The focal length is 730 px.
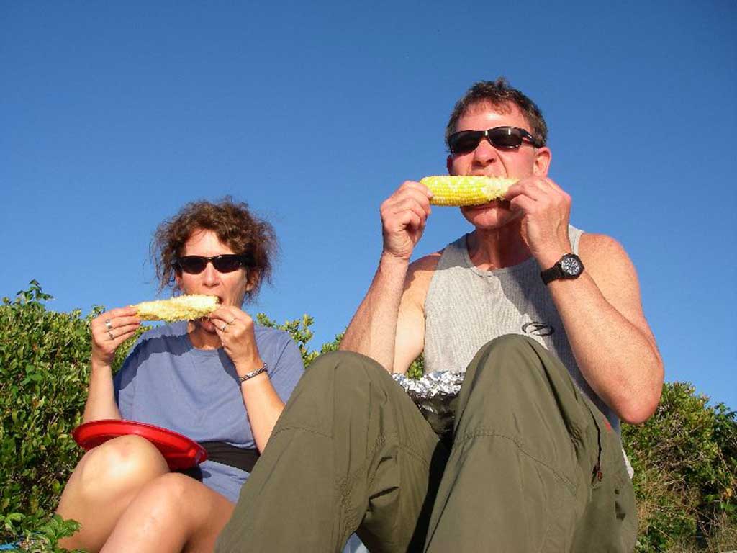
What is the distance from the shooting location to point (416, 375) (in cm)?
669

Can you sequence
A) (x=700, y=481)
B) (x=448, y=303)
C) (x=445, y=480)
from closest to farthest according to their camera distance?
(x=445, y=480) < (x=448, y=303) < (x=700, y=481)

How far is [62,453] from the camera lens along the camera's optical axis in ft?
14.1

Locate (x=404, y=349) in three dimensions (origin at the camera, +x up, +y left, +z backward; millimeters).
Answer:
(-308, -150, -3059)

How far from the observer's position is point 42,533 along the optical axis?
8.60 ft

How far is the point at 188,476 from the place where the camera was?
2863 millimetres

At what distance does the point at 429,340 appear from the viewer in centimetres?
299

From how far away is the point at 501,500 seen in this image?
1488 mm

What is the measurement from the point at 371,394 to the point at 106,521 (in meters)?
1.37

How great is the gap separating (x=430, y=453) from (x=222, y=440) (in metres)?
1.45

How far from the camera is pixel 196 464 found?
305cm

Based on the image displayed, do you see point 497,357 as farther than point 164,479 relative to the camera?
No

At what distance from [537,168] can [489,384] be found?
1.79 metres

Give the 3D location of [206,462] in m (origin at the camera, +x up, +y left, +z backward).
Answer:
(-0.82, 0.71, -3.19)

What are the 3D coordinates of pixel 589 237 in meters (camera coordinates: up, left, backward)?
(0.15, -0.87, -2.85)

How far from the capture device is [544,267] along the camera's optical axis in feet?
8.37

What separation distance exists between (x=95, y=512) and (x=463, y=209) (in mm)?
1867

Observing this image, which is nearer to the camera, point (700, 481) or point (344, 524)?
point (344, 524)

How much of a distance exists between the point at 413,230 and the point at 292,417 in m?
1.43

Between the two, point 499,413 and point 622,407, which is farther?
point 622,407

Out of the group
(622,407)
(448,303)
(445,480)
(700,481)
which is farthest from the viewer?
(700,481)

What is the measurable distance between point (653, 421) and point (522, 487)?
7980mm

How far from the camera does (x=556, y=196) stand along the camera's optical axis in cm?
264
